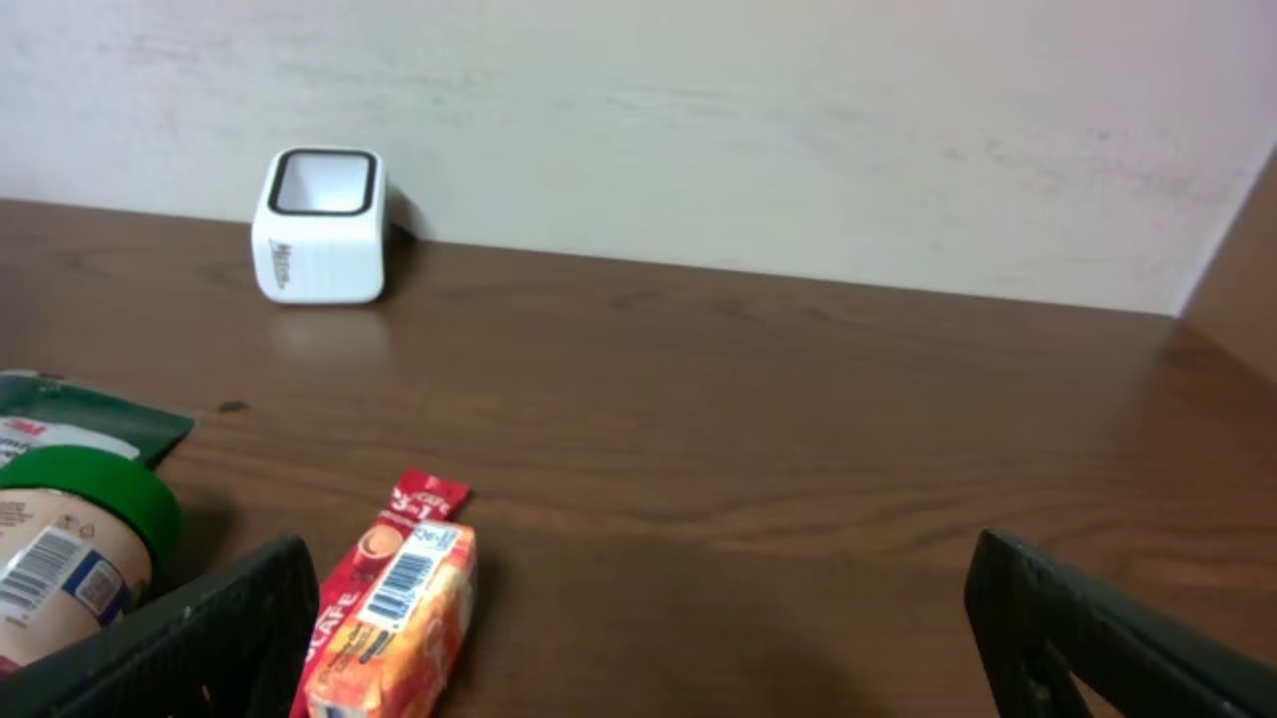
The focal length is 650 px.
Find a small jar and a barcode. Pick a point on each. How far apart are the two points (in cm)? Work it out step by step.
Small jar: pixel (90, 515), depth ≈ 22.3 cm
Barcode: pixel (392, 601), depth ≈ 20.8 cm
Offset across the image ≈ 11.3 cm
Depth offset = 22.3 − 20.8 = 1.5 cm
Straight-line distance = √(offset across the image² + depth offset²) = √(11.3² + 1.5²) = 11.4 cm
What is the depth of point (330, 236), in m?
0.453
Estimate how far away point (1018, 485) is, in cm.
37.8
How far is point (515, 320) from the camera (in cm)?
48.7
